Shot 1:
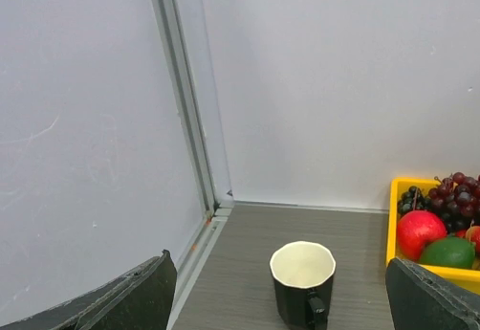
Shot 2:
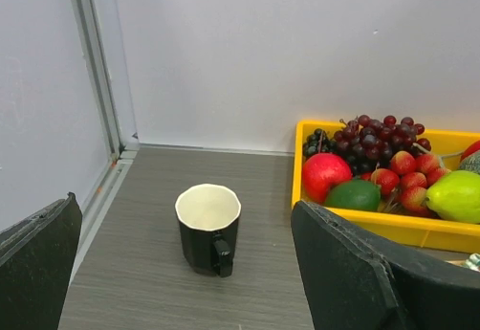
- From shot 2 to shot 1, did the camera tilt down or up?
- Up.
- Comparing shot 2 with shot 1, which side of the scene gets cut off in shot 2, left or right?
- Left.
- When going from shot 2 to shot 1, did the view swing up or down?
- Up.
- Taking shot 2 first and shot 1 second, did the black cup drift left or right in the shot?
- Right.
